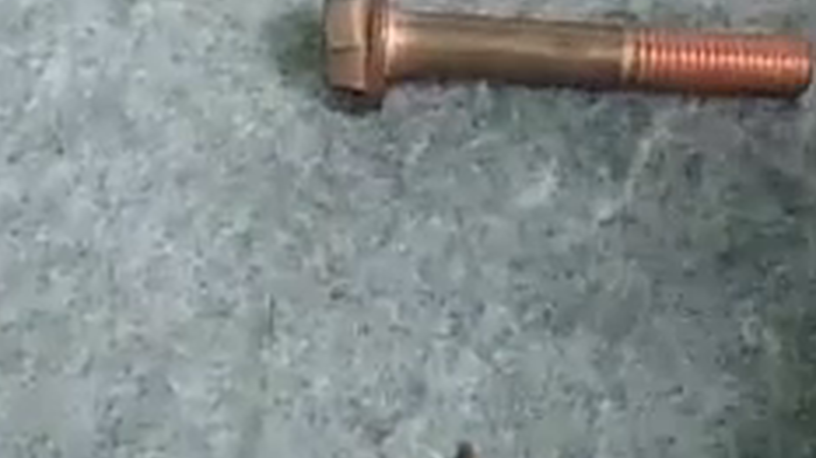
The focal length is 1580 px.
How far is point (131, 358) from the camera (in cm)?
22.6
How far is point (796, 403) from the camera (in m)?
0.226
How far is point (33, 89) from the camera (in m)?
0.244
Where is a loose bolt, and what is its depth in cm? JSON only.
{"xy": [569, 54], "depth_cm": 24.1}
